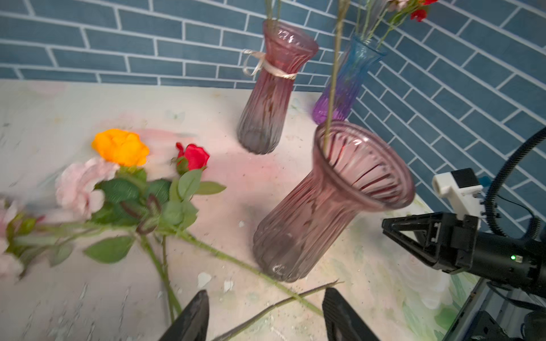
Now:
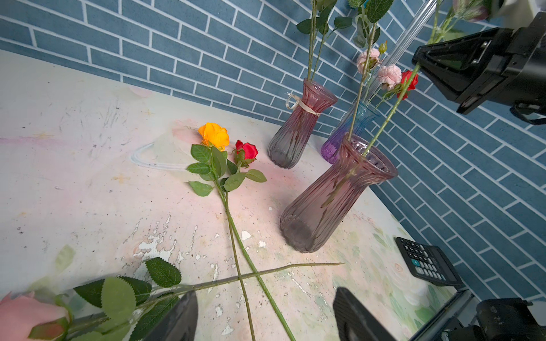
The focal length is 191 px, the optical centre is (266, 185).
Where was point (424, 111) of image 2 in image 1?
[451, 34]
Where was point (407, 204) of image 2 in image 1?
[423, 165]
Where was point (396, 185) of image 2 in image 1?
[410, 143]
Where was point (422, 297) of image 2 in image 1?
[444, 292]
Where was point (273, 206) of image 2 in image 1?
[245, 218]
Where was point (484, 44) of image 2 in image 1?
moved
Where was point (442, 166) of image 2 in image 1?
[474, 112]
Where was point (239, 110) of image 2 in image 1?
[199, 80]
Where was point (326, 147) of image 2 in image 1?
[319, 107]
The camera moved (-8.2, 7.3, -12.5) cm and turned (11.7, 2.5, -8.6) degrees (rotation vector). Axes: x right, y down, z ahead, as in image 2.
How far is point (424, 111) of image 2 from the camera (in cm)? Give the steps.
In image 1: (451, 34)
Lens distortion: small, but non-square pixels can throw off triangulation
Depth by eye ≈ 70.5 cm
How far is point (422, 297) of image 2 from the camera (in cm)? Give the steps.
In image 1: (444, 292)
Lens distortion: small, but non-square pixels can throw off triangulation
Depth by eye ≈ 48.1 cm
